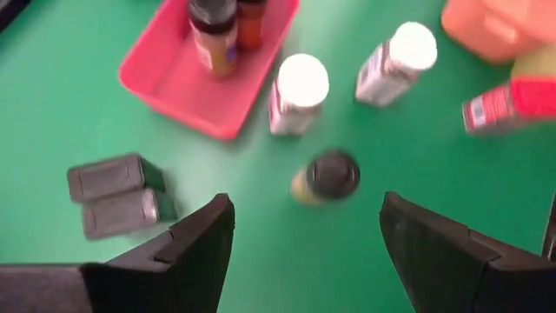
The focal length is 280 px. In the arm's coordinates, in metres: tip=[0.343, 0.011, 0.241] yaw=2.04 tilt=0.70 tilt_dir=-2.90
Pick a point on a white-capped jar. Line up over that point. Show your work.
White-capped jar: pixel (300, 86)
Where the gripper would land: (253, 239)
Gap right in the image ≈ 0.027 m
Gap up in the image ≈ 0.124 m
Image right, in the arm's axes = (cos(yaw), sin(yaw)) = (cos(2.04), sin(2.04)) = (-0.452, 0.892)
Image up, in the arm's axes = (-sin(yaw), cos(yaw)) = (-0.892, -0.452)
Move = gap right × image right + gap up × image up = 0.027 × (-0.452, 0.892) + 0.124 × (-0.892, -0.452) = (-0.123, -0.032) m
Target = tip + move = (0.343, 0.011) + (-0.123, -0.032) = (0.220, -0.021) m
Distance to move = √((-0.123)² + (-0.032)²) = 0.127 m
Lined up already (within 0.02 m)? 0.127 ≥ 0.02, so no
